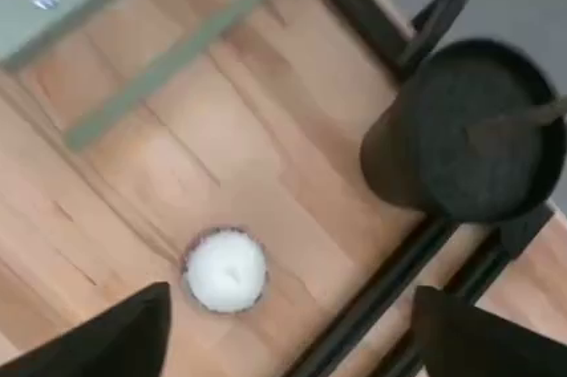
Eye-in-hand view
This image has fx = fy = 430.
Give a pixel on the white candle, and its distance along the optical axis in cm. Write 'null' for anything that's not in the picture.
(x=225, y=270), 30 centimeters
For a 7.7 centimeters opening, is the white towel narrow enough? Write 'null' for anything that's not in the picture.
null
